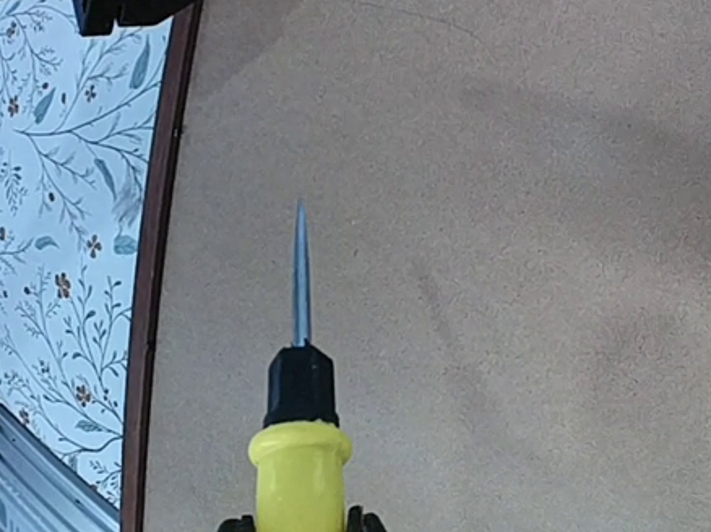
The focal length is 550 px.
Input: Quick one: the point at (20, 325) nearer the lens than the point at (564, 38)?
Output: no
Input: Estimate how far the point at (564, 38) lies from the point at (672, 286) in the physical scene. Answer in inches. Tell me briefly.
Output: Straight line: 4.0in.
Input: Camera distance of the point at (616, 321), in inches? Tell me briefly.
Output: It's 7.5in away.
Input: From where this photo was taken, how far away is the point at (672, 286), in inches? Tell me briefly.
Output: Roughly 7.2in from the viewpoint.
Input: how far is the point at (616, 321) from the point at (208, 435) in real life
Answer in inches. Tell me briefly.
Output: About 8.1in.
Input: the camera and the point at (676, 130) more than 16in apart?
Output: no
